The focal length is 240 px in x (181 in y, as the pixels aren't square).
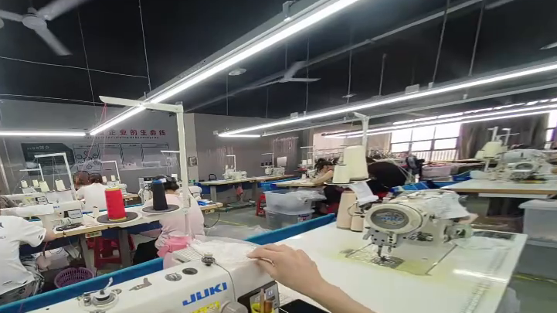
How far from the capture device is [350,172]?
4.829ft

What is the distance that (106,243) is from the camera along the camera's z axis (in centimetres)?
207.7

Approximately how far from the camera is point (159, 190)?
59.5cm

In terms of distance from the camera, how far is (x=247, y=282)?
40.9 centimetres

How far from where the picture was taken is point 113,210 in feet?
1.569

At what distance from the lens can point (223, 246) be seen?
18.74 inches

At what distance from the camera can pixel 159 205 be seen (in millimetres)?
596

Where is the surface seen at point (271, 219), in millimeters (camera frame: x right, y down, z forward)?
(-31, 1242, 3940)

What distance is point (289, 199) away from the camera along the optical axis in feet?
12.300

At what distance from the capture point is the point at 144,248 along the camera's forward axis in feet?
5.111

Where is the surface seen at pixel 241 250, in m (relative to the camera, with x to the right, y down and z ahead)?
(-0.053, 0.239, 0.471)
